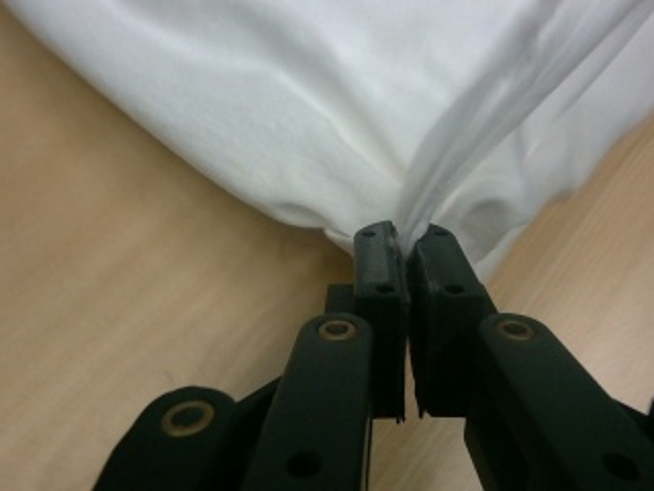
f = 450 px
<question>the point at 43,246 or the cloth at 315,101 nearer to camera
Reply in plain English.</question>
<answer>The cloth at 315,101.</answer>
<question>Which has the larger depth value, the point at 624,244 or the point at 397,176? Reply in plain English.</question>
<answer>It would be the point at 624,244.</answer>
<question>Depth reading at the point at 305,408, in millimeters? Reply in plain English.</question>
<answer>The depth is 57 mm.</answer>
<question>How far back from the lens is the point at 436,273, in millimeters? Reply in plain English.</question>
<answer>I'd say 85 mm.</answer>
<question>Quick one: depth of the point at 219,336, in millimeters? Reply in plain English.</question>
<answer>Roughly 156 mm from the viewpoint.</answer>
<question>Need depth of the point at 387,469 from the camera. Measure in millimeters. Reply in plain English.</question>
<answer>Looks like 143 mm.</answer>
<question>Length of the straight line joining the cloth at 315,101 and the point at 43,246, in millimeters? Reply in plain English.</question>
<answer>Around 116 mm, point to point.</answer>
